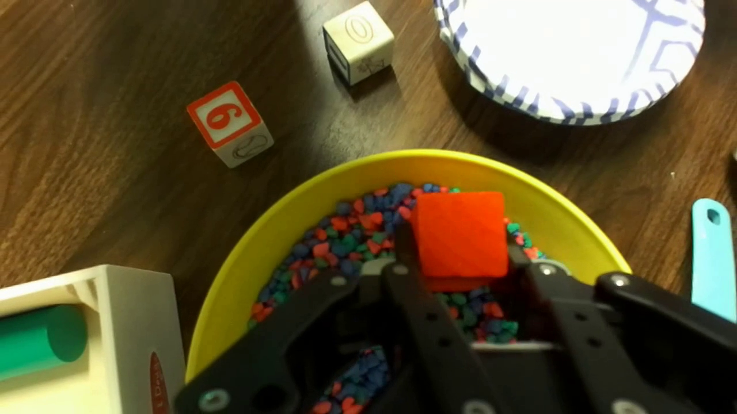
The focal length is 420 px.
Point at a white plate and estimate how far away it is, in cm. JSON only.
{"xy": [576, 52], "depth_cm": 25.9}
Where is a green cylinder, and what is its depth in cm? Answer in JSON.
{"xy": [51, 339], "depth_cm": 19.7}
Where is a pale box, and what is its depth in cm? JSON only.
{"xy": [141, 322], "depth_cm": 18.9}
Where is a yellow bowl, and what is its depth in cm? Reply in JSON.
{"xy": [438, 160], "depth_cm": 17.5}
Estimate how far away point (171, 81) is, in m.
0.26
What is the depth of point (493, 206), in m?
0.15
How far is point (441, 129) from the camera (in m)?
0.26
